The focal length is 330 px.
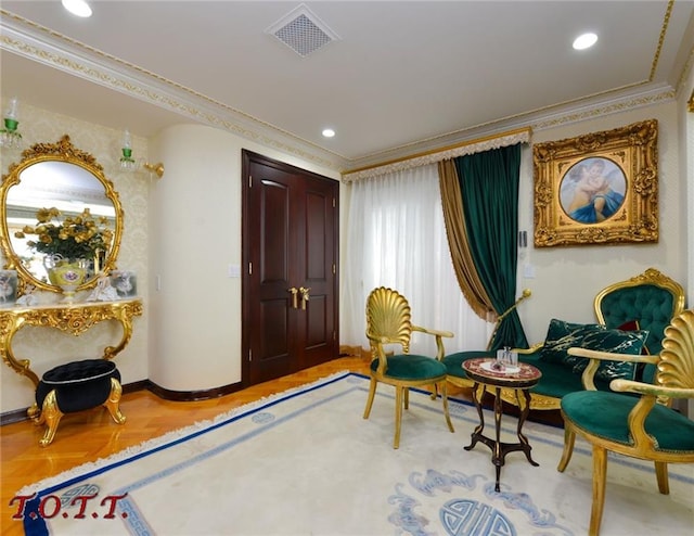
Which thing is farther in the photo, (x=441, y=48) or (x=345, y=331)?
(x=345, y=331)

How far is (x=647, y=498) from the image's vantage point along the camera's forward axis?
175cm

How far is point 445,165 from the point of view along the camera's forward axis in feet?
12.6

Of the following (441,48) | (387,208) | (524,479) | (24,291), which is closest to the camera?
(524,479)

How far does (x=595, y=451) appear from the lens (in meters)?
1.58

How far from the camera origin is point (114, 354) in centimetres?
304

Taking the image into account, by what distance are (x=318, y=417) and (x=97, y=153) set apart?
320 cm

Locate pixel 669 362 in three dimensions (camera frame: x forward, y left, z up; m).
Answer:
(1.64, -1.63, -0.48)

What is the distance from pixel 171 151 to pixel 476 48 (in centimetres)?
278

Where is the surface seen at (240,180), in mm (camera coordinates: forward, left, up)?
(3451, 1131, 924)

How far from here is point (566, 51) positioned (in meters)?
2.29

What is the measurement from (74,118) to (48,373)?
2227mm

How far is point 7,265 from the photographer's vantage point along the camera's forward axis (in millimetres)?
2625

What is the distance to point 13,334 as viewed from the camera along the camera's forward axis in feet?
8.00

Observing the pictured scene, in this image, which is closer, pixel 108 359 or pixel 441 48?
pixel 441 48

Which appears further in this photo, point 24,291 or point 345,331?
point 345,331

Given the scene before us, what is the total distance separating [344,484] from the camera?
1.84m

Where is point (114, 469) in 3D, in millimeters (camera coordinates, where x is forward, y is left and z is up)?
(1980, 1413, -1222)

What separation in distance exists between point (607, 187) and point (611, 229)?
15.2 inches

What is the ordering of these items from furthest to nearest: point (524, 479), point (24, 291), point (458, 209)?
point (458, 209) → point (24, 291) → point (524, 479)

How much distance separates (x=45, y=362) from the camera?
2.81 meters

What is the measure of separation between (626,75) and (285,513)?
3.81m

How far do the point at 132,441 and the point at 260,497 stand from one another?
1239 mm
